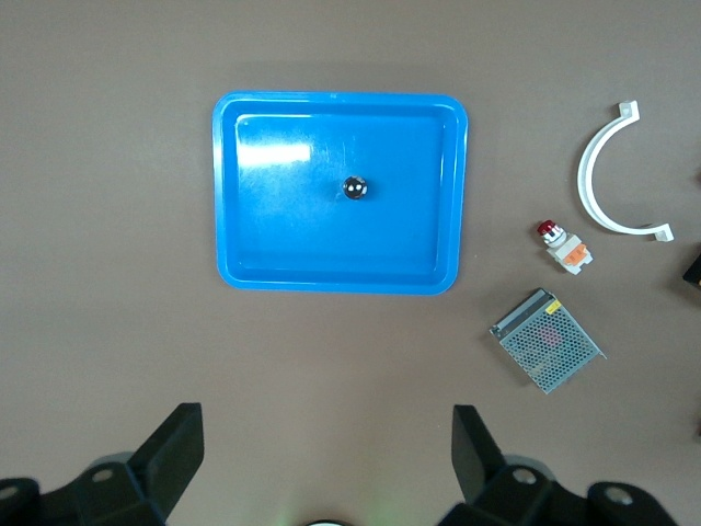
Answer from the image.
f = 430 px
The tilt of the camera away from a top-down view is 11 deg.
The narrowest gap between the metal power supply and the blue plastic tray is 3.7 inches.
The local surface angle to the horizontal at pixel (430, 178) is 0 deg.
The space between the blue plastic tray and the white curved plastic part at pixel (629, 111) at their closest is 6.2 inches.
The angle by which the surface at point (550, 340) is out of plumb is 88 deg.
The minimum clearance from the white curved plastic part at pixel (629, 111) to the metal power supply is 4.4 inches.
